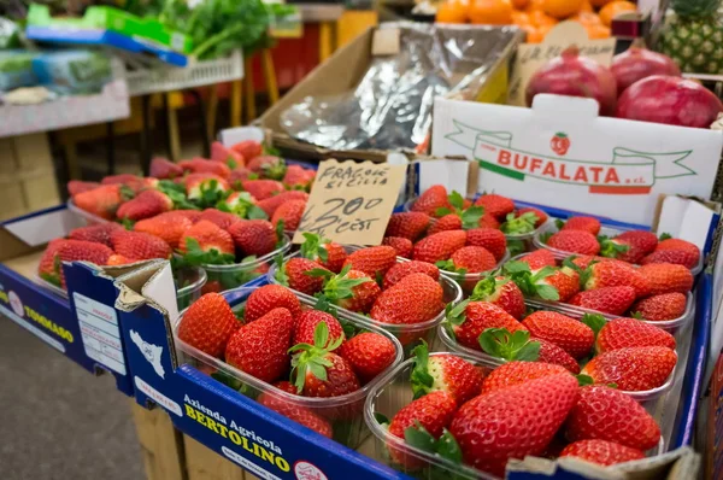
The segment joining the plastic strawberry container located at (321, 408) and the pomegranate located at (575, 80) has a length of 527 millimeters.
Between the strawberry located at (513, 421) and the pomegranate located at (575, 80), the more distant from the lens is the pomegranate.
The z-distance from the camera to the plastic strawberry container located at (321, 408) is 603 millimeters.
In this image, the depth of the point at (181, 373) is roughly 639 millimeters.
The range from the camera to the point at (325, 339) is 618 millimeters.
